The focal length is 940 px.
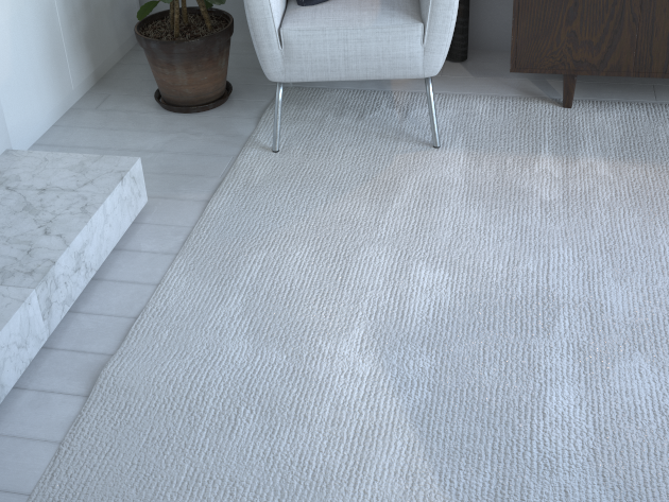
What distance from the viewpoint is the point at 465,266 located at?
87.3 inches

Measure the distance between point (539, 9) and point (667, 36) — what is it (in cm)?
37

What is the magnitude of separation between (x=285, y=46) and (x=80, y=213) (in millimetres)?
752

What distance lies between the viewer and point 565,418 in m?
1.80

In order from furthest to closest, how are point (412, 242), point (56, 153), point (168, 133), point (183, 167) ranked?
point (168, 133) → point (183, 167) → point (56, 153) → point (412, 242)

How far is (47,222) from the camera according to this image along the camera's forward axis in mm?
2194

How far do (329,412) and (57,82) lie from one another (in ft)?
5.41

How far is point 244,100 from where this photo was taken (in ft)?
10.1

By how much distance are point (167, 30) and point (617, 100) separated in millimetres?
1442

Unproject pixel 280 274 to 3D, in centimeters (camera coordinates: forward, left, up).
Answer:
(223, 13, -5)

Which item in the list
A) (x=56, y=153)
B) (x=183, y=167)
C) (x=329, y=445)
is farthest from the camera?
(x=183, y=167)

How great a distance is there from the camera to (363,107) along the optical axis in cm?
297

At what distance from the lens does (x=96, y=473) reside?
175cm

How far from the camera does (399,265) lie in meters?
2.24

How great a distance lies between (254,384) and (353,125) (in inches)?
46.1

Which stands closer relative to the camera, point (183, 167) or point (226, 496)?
point (226, 496)

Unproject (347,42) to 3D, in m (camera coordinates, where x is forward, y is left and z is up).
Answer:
(2.55, -0.04, 0.57)

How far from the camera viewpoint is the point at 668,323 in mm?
2011

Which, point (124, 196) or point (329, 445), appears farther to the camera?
point (124, 196)

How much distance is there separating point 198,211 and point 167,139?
0.46 m

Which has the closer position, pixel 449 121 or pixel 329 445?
pixel 329 445

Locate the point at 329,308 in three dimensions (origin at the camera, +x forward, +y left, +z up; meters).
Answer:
(2.11, 0.01, -0.13)

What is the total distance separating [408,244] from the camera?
2.31 m
